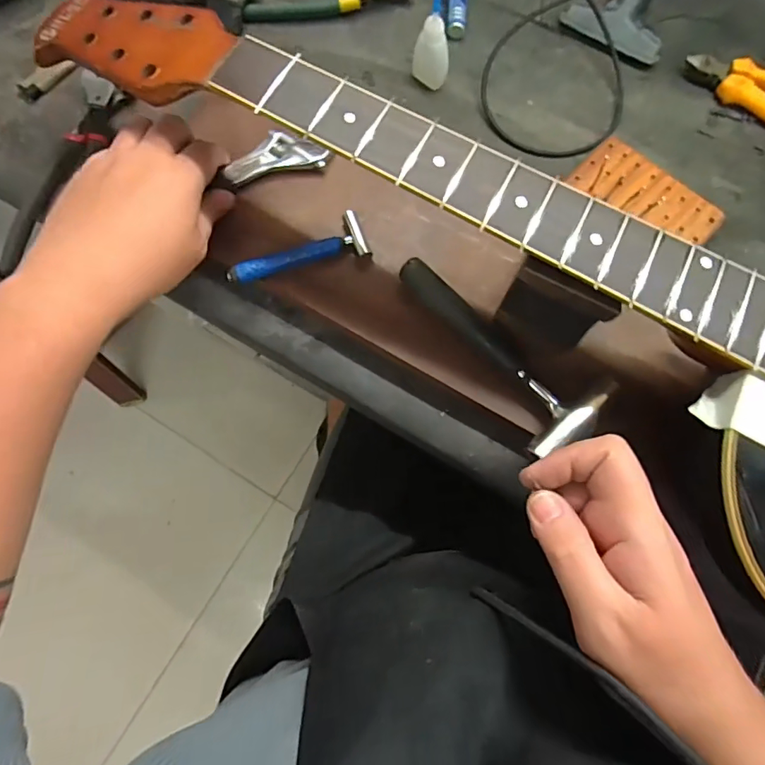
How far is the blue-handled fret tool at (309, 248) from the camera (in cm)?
38.8
